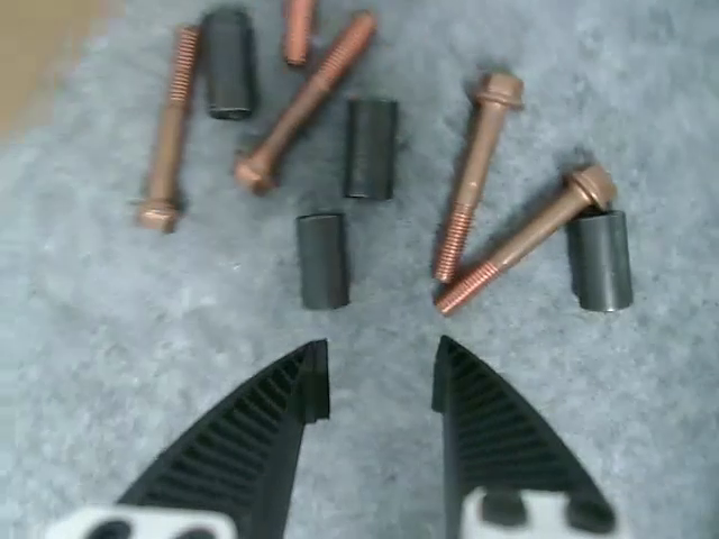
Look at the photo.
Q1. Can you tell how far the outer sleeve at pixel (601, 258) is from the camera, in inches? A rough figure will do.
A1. About 7 inches

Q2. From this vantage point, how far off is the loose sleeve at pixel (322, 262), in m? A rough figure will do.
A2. About 0.18 meters

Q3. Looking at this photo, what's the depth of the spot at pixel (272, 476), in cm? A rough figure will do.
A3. About 9 centimeters

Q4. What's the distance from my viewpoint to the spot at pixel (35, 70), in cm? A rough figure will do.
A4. About 18 centimeters

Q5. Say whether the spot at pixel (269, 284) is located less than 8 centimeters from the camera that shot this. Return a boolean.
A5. False

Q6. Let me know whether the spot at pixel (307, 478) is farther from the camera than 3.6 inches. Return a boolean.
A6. True

